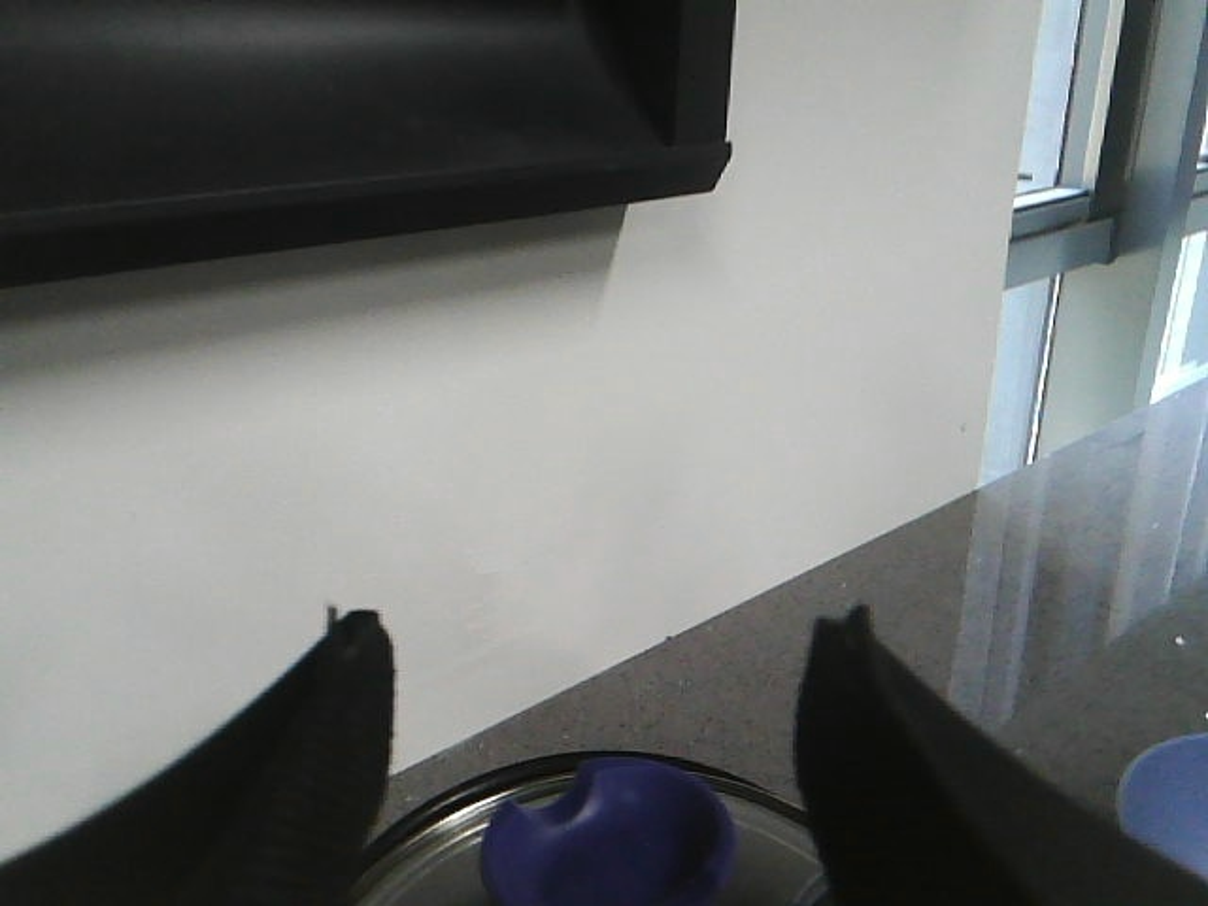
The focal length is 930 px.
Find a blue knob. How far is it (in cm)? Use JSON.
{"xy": [638, 835], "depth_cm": 23.9}
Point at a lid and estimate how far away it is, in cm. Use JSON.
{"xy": [425, 859], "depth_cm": 28.9}
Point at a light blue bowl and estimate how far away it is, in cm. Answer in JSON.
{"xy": [1163, 784], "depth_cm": 42.0}
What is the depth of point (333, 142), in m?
0.339
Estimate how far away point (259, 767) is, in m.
0.086
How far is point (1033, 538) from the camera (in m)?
0.730
